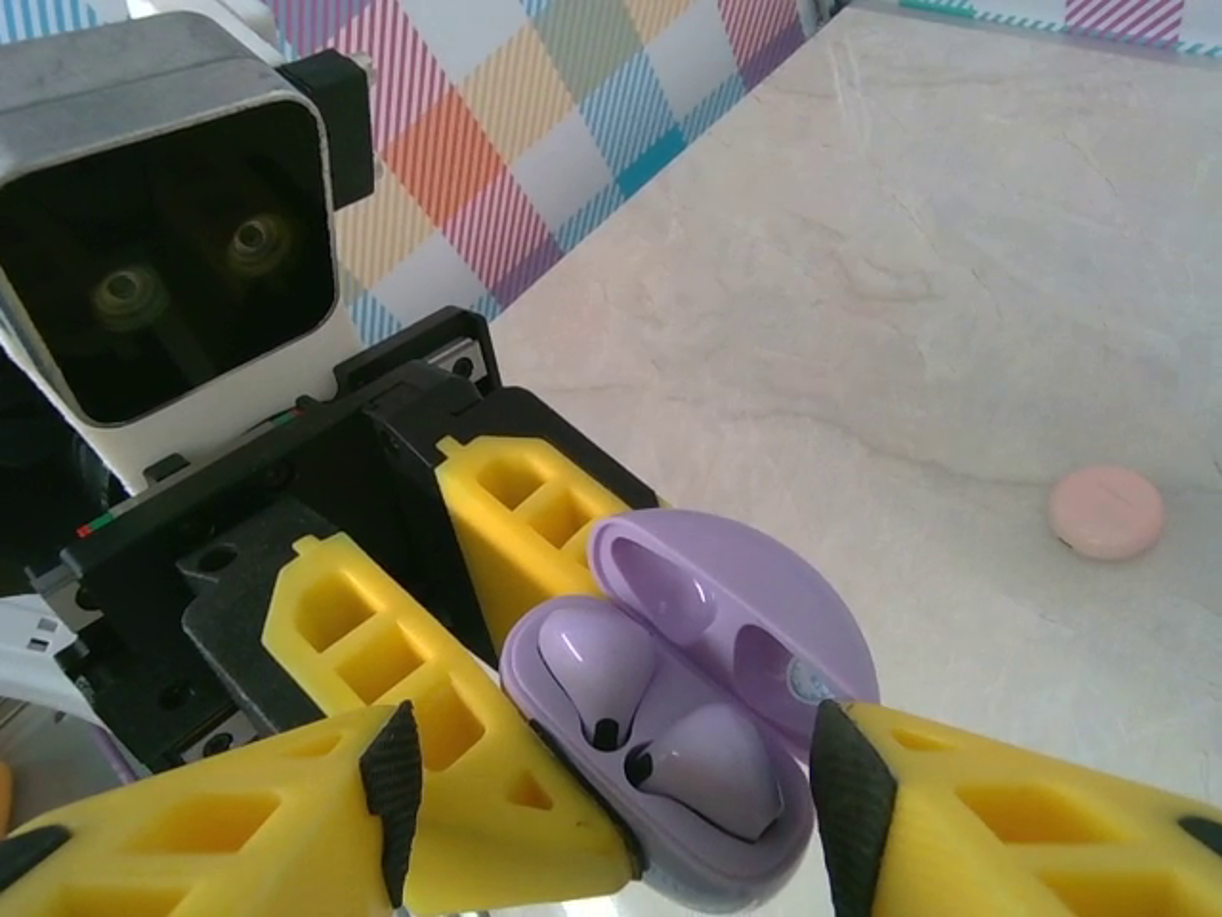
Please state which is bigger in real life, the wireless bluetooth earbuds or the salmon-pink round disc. The salmon-pink round disc.
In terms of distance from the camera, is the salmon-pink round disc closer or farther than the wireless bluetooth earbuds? Farther.
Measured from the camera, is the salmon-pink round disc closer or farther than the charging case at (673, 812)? Farther.
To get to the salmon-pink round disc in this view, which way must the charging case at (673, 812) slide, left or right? Right.
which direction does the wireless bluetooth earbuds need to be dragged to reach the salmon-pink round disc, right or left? Right.
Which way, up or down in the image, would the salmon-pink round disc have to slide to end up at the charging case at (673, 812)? Down.
